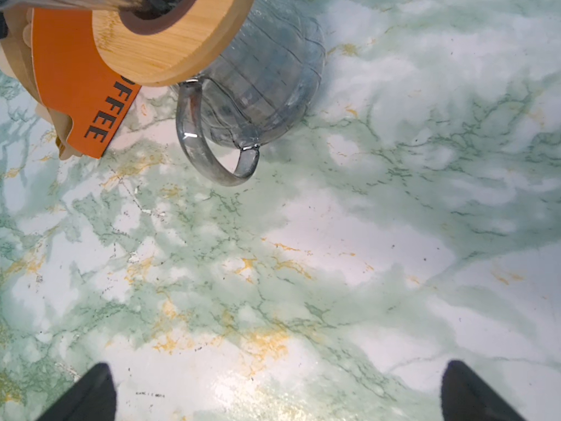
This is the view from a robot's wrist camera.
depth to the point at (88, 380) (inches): 3.5
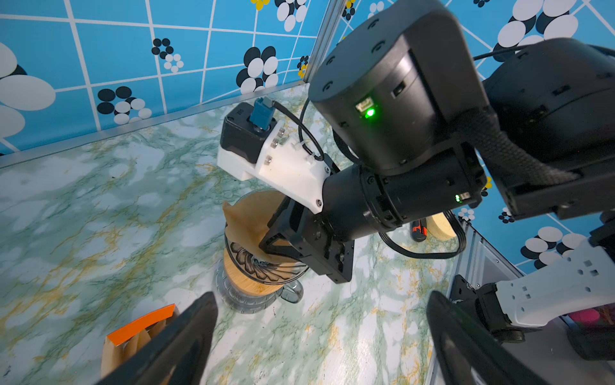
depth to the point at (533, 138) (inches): 4.2
